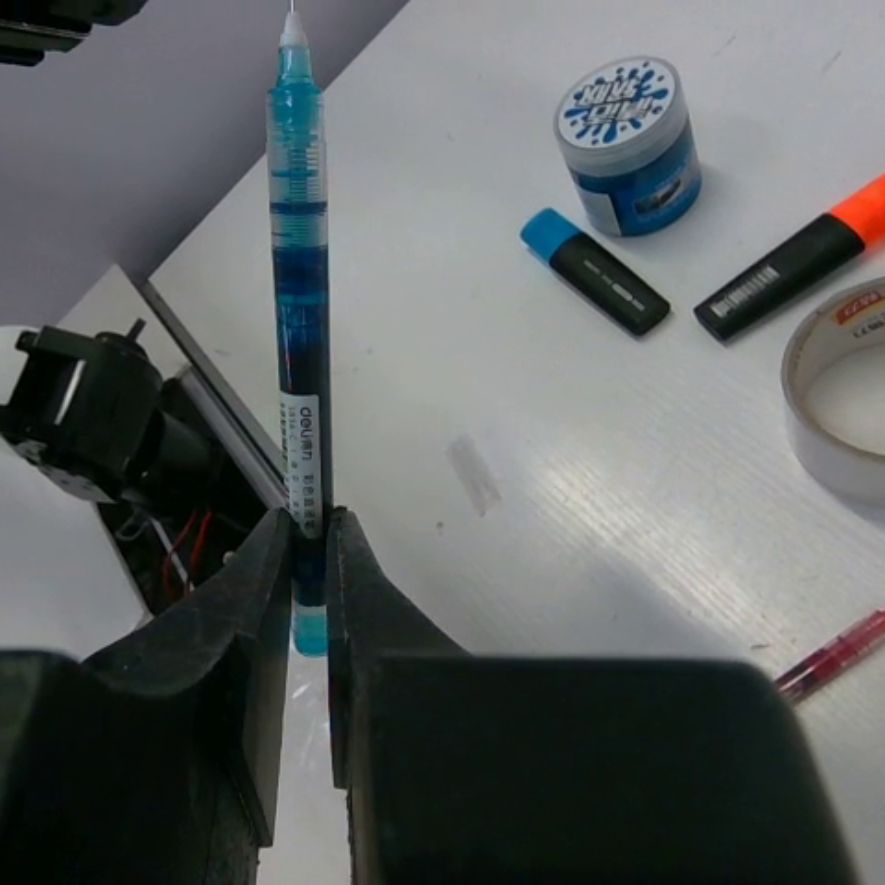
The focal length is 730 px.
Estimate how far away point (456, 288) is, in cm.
46.4
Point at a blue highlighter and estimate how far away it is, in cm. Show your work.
Position in the image: (594, 273)
Edge pixels: (578, 292), (611, 252)
Apparent span = √((611 - 578)² + (292 - 252)²) = 52 px
Physical span ≈ 2.8 cm
Depth = focal length × physical span / apparent span = 730 × 2.8 / 52 = 39.3 cm
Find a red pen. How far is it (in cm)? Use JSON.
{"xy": [839, 655], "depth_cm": 27.6}
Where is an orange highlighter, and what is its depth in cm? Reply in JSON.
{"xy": [793, 259], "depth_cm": 34.2}
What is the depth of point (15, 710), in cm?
3.3
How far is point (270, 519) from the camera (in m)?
0.137
